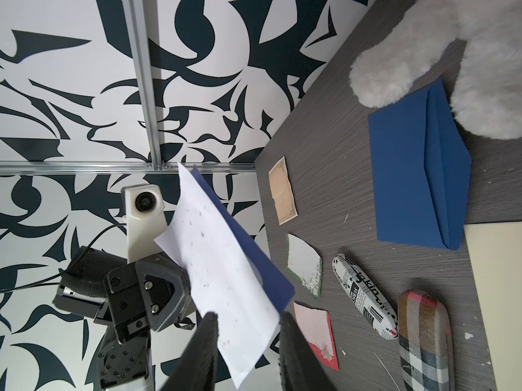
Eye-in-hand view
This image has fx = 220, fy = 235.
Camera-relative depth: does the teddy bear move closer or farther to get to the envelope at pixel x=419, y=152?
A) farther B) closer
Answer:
A) farther
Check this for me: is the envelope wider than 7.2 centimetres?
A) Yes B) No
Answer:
A) Yes
